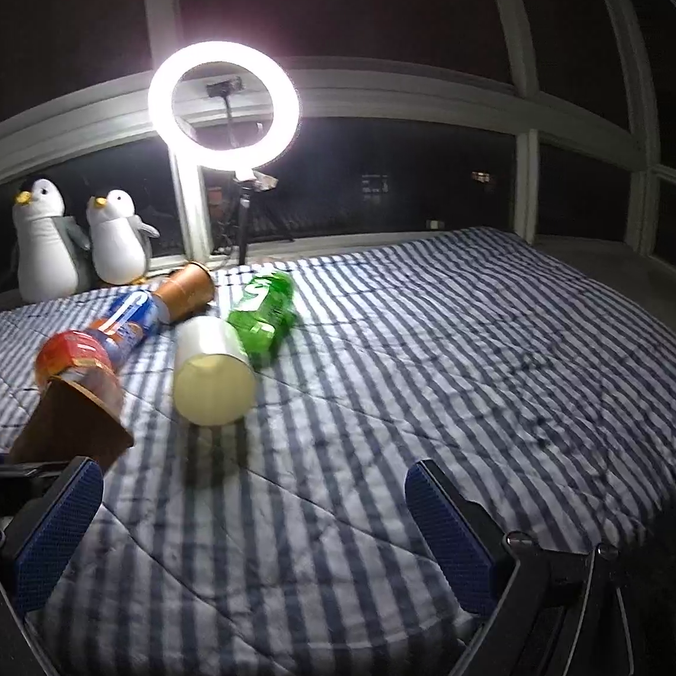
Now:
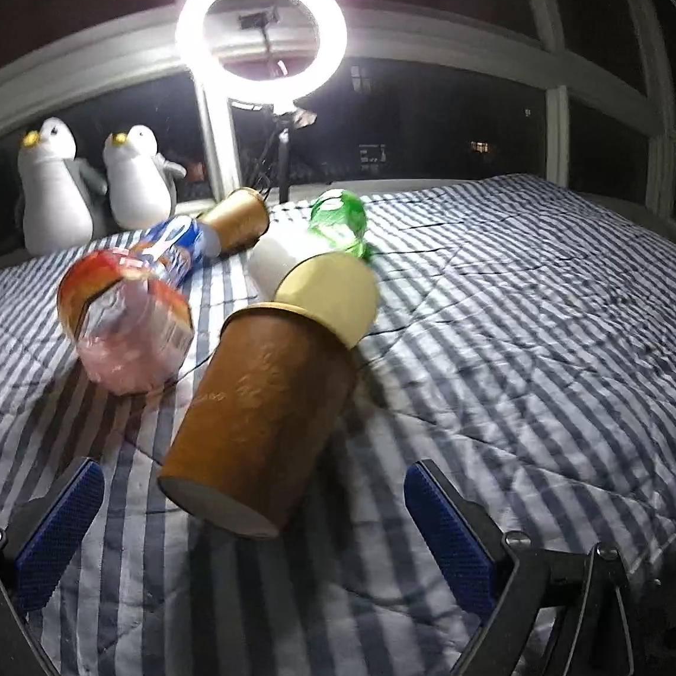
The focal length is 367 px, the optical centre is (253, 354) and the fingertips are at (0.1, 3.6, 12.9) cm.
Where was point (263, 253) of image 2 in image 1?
[186, 337]
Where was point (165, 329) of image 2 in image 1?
[110, 396]
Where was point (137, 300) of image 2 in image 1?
[91, 372]
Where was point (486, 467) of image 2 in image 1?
[303, 521]
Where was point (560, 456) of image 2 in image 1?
[377, 521]
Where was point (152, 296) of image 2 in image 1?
[102, 370]
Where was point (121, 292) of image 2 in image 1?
[77, 370]
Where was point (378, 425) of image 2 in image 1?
[233, 482]
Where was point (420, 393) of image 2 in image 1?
[275, 459]
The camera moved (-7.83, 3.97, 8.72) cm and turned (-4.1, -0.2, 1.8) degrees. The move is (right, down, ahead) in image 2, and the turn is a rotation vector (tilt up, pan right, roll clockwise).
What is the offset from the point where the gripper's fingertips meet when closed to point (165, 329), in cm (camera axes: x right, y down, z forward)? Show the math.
Same point in image 1: (110, 396)
Lens distortion: too large to triangulate
Estimated depth ≈ 22.6 cm
Right of the camera = (x − centre x) × depth / focal length = (165 − 253) × 22.6 / 367 = -5.4 cm
Down from the camera = (y − centre y) × depth / focal length = (329 − 354) × 22.6 / 367 = -1.5 cm
Offset = (right, down, depth) − fingertips = (-5.4, -1.5, 22.6) − (0.1, 3.6, 12.9) = (-5.5, -5.1, 9.7) cm
Would the fingertips close on that exact spot? no
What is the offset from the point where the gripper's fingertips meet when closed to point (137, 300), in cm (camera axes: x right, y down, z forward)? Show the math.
Same point in image 1: (91, 372)
Lens distortion: too large to triangulate
Estimated depth ≈ 20.5 cm
Right of the camera ≈ -6.8 cm
Down from the camera ≈ -3.2 cm
Offset = (right, down, depth) − fingertips = (-6.8, -3.2, 20.5) − (0.1, 3.6, 12.9) = (-6.9, -6.8, 7.6) cm
Would the fingertips close on that exact spot? no
